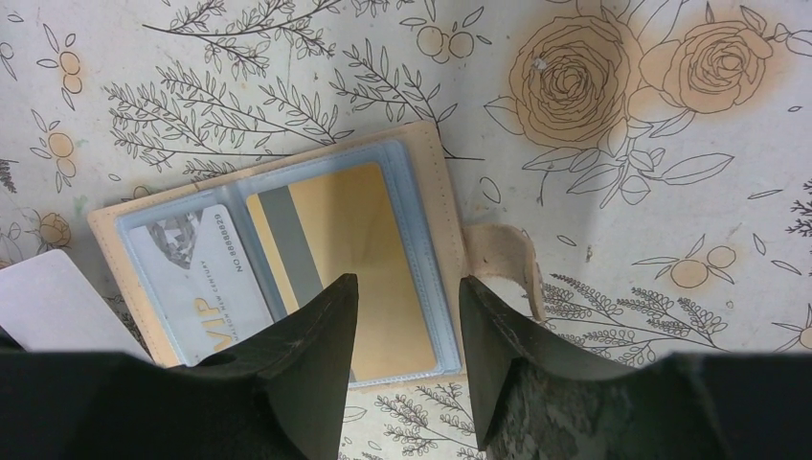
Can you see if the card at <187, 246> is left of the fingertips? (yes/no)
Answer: yes
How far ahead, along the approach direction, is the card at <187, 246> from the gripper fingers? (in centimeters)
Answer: 2.4 cm
